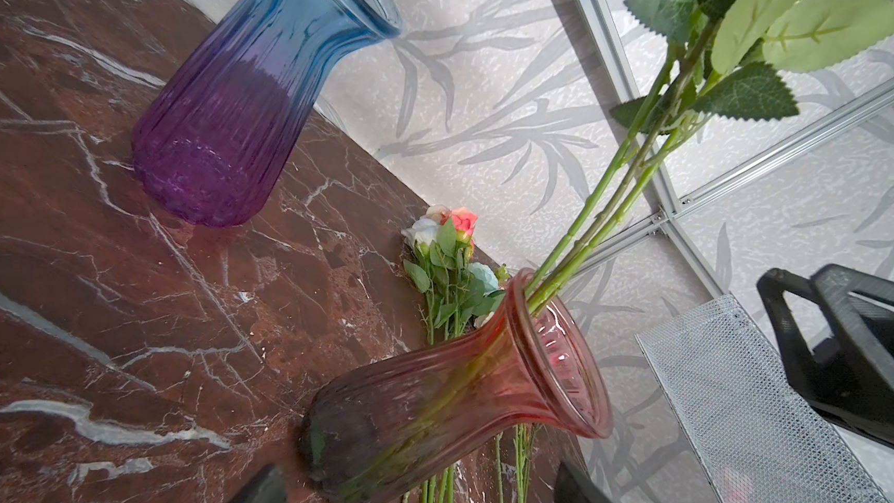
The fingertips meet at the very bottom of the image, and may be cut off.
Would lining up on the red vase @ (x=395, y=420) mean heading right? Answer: no
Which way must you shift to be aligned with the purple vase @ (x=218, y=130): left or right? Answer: left
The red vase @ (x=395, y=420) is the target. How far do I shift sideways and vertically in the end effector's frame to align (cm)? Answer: 1.4 centimeters to the left, then 9.7 centimeters down
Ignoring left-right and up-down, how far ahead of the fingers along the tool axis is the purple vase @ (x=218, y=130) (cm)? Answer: about 21.1 centimeters
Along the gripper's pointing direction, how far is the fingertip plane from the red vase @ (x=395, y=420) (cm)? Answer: about 11.3 centimeters
